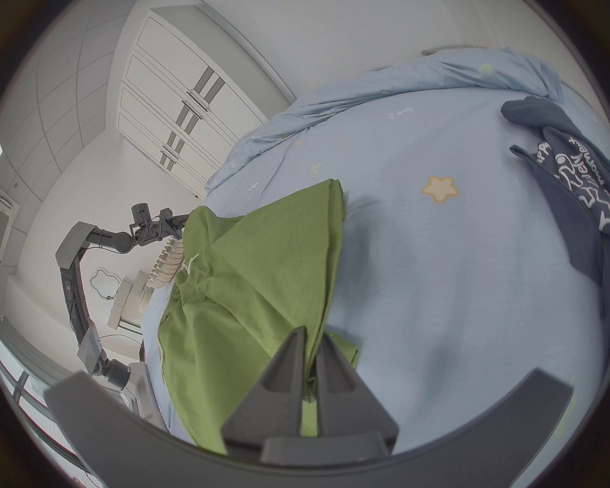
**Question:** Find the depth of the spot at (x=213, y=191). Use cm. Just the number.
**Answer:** 96.7

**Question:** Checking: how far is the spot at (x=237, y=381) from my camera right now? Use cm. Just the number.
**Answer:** 10.8

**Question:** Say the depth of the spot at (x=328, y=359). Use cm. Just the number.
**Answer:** 6.4

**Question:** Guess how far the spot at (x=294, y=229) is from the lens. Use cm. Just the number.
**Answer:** 12.5

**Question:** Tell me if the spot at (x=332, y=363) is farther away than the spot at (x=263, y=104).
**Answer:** No.

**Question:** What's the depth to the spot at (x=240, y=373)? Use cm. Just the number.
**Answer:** 11.4

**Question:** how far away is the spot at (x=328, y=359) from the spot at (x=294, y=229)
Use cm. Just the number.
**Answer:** 8.9

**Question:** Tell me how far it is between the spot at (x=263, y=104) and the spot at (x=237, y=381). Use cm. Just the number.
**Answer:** 141.8

